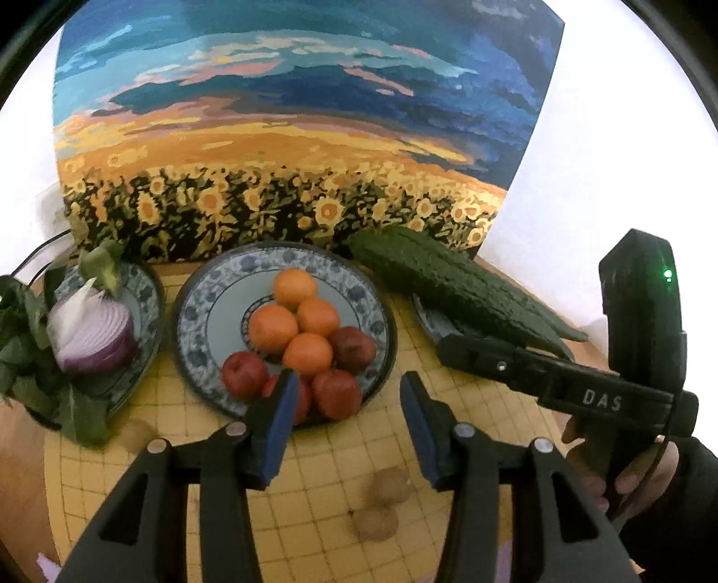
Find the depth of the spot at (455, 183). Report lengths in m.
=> Approximately 0.259 m.
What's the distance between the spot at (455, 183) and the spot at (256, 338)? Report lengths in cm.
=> Approximately 24.9 cm.
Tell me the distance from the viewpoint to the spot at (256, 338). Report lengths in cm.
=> Approximately 17.6 cm.
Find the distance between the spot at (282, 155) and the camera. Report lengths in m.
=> Approximately 0.200 m.
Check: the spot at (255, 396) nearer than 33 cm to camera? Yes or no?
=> Yes.
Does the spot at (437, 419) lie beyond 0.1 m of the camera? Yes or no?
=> No.
